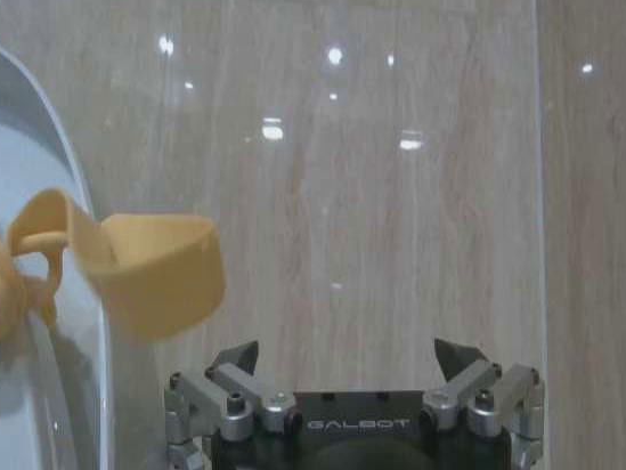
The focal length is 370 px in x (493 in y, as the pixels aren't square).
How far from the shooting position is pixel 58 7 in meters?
0.589

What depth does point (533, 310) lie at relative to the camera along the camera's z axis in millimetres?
484

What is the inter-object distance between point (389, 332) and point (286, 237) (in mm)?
172

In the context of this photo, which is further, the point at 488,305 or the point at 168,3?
the point at 168,3

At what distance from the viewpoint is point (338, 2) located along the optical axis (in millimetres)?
564

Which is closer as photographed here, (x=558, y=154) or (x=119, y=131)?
(x=558, y=154)

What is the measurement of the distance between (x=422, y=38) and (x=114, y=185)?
1.562ft

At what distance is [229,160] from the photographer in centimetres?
54.1

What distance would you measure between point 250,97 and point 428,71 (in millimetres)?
266

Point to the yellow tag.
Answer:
[153, 268]

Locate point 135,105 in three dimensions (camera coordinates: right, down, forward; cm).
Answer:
(-26.4, -14.4, 56.0)

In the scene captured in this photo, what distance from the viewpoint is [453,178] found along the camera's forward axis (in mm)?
519

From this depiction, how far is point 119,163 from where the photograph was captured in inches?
21.28

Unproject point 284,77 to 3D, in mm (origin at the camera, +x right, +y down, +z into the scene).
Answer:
(-42, -176, 553)

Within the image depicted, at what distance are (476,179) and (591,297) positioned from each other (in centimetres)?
18.1

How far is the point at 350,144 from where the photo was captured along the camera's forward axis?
53.4cm

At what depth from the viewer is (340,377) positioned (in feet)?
1.580
